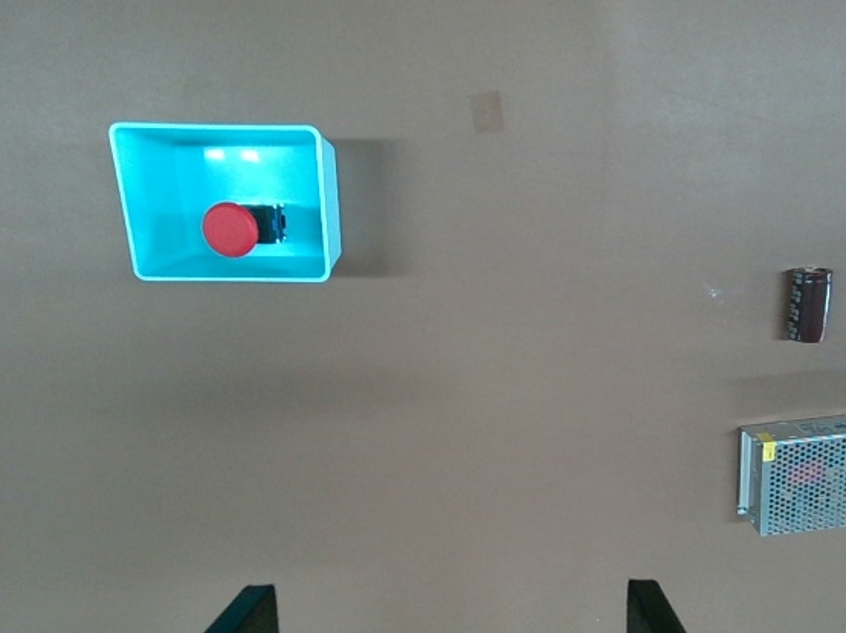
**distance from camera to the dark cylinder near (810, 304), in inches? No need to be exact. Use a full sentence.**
From the lens, the dark cylinder near (810, 304) is about 20 inches away.

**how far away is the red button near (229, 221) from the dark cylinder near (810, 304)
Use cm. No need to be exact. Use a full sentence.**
The distance of the dark cylinder near (810, 304) from the red button near (229, 221) is about 47 centimeters.

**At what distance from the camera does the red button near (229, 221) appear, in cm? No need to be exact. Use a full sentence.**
The depth of the red button near (229, 221) is 41 centimeters.

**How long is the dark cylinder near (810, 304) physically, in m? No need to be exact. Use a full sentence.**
The real-world length of the dark cylinder near (810, 304) comes to approximately 0.06 meters.

